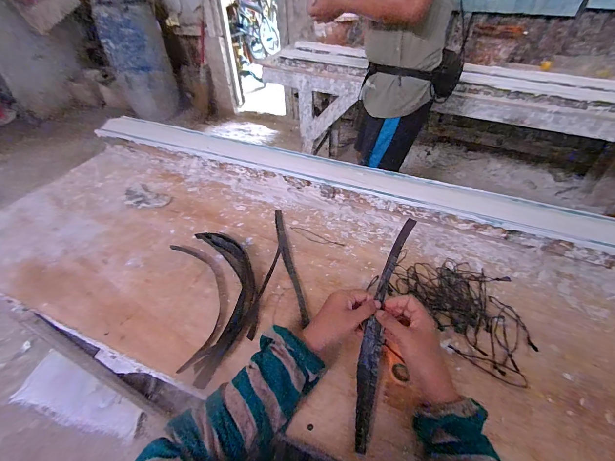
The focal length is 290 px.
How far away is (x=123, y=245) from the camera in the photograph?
0.631 m

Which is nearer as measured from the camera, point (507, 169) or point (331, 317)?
point (331, 317)

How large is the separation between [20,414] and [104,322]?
112.1cm

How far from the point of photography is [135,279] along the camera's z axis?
56.6 cm

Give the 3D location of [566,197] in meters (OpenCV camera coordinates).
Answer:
(1.843, -0.238, 2.057)

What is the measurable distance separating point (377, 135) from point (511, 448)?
96.4 cm

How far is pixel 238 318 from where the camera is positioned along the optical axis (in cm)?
48.4

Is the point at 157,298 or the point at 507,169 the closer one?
the point at 157,298

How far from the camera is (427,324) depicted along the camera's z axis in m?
0.399

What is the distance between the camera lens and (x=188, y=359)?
1.458 ft

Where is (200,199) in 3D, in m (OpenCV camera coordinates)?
(-0.268, -0.079, 0.728)

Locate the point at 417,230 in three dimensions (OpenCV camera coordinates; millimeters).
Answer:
(246, -1, 649)

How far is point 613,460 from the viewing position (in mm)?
369

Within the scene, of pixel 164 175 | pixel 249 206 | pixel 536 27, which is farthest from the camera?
pixel 536 27

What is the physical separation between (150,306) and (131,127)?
2.191 feet

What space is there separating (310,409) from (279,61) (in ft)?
5.031

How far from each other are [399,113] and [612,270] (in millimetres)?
718

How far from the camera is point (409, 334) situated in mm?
390

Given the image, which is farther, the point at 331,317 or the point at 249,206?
the point at 249,206

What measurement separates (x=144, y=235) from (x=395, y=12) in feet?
3.071

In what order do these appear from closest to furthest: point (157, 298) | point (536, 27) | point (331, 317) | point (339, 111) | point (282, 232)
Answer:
point (331, 317) < point (157, 298) < point (282, 232) < point (339, 111) < point (536, 27)

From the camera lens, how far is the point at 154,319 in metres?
0.504

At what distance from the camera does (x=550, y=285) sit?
0.546m
